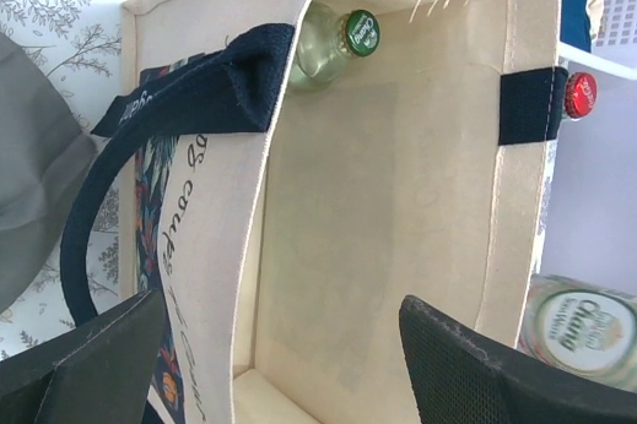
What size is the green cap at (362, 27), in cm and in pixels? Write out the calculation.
True span ≈ 2.7 cm
Edge pixels: (362, 10), (362, 56)
Span in pixels = 56 - 10 = 46 px
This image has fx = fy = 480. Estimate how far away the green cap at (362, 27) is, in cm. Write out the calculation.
Depth = focal length × true span / span in pixels = 480 × 2.7 / 46 = 28.2 cm
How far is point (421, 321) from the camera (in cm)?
12.3
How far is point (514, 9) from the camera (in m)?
0.249
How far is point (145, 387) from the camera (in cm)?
13.4
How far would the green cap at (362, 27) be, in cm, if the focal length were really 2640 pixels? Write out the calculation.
Depth = focal length × true span / span in pixels = 2640 × 2.7 / 46 = 155.0 cm
